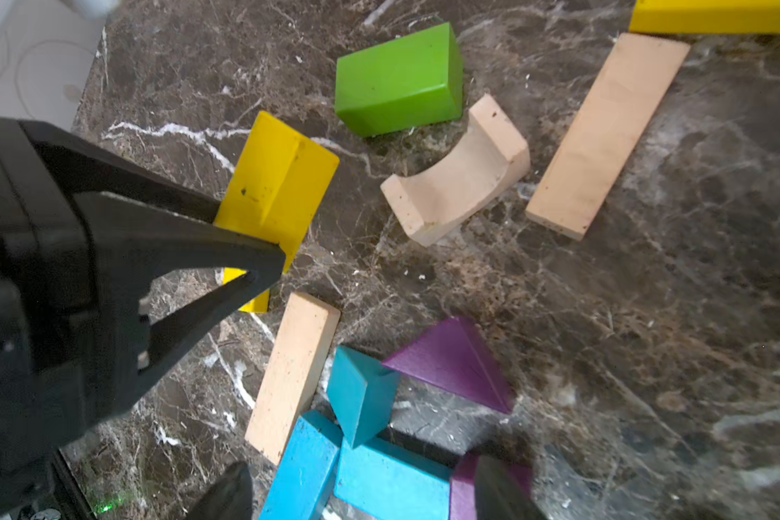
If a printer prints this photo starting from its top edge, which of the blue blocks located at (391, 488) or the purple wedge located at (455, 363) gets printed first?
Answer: the purple wedge
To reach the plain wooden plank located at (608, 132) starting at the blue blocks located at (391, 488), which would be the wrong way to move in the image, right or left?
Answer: left
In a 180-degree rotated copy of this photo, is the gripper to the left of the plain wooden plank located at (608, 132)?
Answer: no
